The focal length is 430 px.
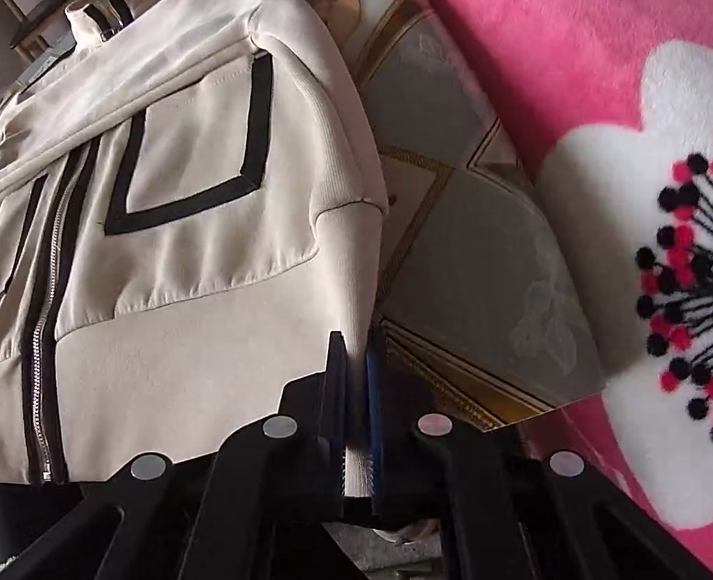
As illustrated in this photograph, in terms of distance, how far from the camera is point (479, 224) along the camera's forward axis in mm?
170

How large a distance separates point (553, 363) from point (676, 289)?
67mm

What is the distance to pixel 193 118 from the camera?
255mm

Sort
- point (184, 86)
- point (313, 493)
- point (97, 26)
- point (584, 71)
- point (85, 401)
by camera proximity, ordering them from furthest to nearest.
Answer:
point (97, 26) → point (184, 86) → point (85, 401) → point (584, 71) → point (313, 493)

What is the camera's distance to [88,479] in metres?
0.181

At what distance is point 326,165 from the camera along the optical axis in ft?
0.567

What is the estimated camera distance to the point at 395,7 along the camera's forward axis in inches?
9.14

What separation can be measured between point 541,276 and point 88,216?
0.274 m

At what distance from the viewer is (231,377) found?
0.580 ft

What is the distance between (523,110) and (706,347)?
0.507 feet

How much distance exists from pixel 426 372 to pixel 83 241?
22.5 centimetres

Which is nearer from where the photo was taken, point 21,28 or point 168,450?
point 168,450

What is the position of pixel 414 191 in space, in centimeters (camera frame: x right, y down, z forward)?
(2.6, -4.3, 18.3)

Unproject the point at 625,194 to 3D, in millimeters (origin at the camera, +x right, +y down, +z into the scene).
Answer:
(121, -40, 161)

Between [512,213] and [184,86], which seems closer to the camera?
[512,213]

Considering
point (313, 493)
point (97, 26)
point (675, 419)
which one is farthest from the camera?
point (97, 26)

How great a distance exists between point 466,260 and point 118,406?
0.596 feet

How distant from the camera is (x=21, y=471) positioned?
0.186 meters

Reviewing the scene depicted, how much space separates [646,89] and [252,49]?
25.1 centimetres

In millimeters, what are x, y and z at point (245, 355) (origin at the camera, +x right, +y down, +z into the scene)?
(-47, 29, 179)

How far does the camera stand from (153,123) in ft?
0.874

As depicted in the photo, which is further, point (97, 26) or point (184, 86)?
point (97, 26)

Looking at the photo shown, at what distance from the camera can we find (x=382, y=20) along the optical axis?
9.03 inches
